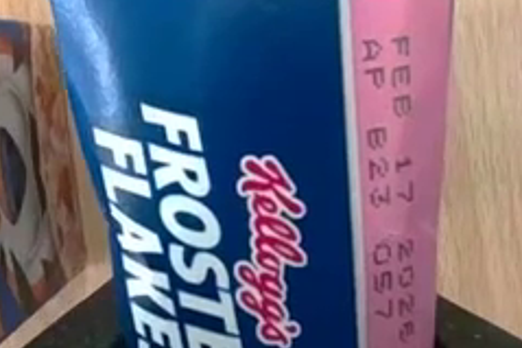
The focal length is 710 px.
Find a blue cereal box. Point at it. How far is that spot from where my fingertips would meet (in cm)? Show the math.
Where the fingertips would meet: at (261, 300), depth ~ 11.0 cm
Blue cereal box: at (256, 33), depth ~ 6.2 cm
Ahead = object depth - fingertip depth = 6.2 - 11.0 = -4.8 cm
Right of the fingertips ~ -0.5 cm
Down from the fingertips ~ -3.1 cm
Straight-line distance = sqrt(ahead**2 + right**2 + down**2) = sqrt((-4.8)**2 + (-0.5)**2 + (-3.1)**2) = 5.7 cm
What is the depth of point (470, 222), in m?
0.189
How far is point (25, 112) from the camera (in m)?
0.169
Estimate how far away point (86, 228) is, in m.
0.207
